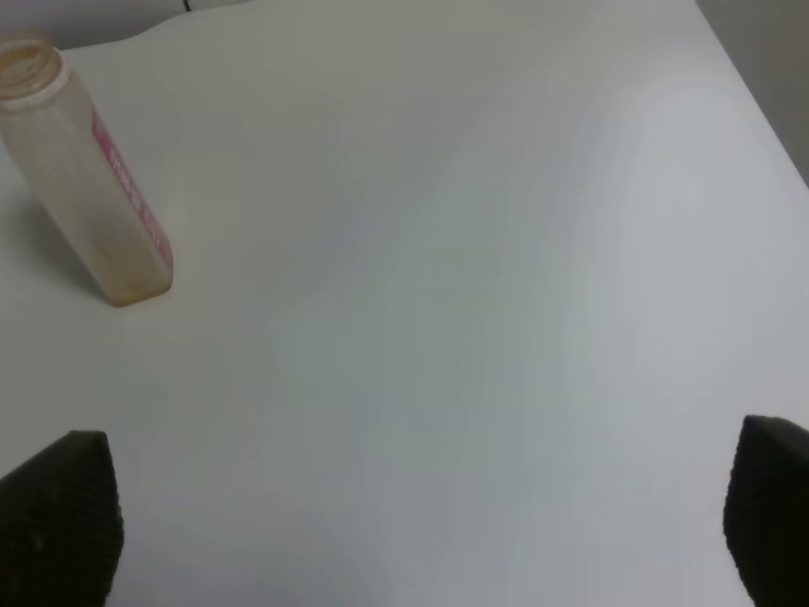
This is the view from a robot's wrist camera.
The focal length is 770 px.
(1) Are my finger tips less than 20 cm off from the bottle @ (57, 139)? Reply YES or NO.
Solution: NO
